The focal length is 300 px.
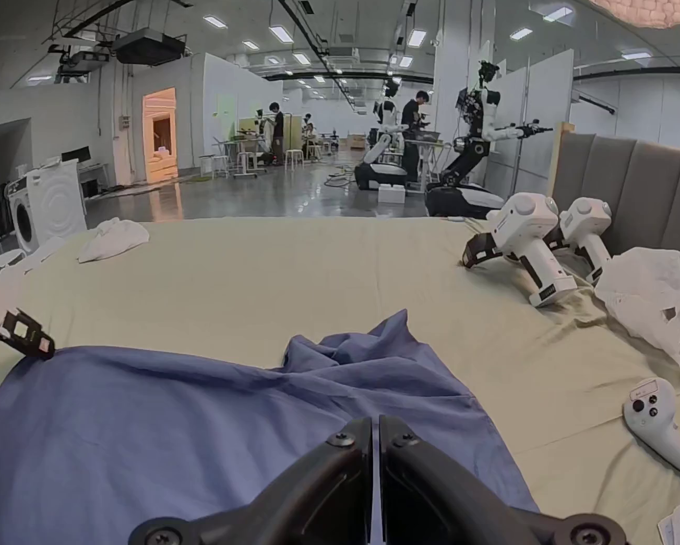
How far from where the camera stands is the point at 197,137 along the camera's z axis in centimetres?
593.7

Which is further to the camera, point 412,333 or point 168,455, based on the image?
point 412,333

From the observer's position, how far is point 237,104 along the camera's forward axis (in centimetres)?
636.8

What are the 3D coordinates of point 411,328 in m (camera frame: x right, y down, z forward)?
(0.096, 0.076, 0.387)

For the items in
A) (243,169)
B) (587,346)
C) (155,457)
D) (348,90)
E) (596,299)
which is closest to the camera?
(155,457)

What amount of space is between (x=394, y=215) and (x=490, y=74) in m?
1.589

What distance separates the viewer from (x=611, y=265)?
16.01 inches

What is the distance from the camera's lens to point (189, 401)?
0.870ft

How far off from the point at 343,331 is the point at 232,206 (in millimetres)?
3394

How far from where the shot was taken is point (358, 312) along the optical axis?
429 millimetres

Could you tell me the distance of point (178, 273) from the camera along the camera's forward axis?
1.835ft

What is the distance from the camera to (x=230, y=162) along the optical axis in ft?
18.754

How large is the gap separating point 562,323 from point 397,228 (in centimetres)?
51.9

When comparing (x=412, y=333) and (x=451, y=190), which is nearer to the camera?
(x=412, y=333)

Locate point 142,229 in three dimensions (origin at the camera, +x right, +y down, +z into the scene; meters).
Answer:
(-0.616, -0.140, 0.798)

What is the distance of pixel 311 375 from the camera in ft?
0.913

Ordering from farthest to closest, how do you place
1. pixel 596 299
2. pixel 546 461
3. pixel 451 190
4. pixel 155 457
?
pixel 451 190
pixel 596 299
pixel 155 457
pixel 546 461

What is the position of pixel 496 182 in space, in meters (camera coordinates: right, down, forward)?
(1.995, -1.212, 3.384)

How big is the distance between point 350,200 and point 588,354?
3.308 m

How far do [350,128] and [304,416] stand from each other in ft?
22.839

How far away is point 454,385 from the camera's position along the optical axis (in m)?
0.263

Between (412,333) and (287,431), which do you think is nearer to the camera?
(287,431)

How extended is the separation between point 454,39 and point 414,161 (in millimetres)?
3059
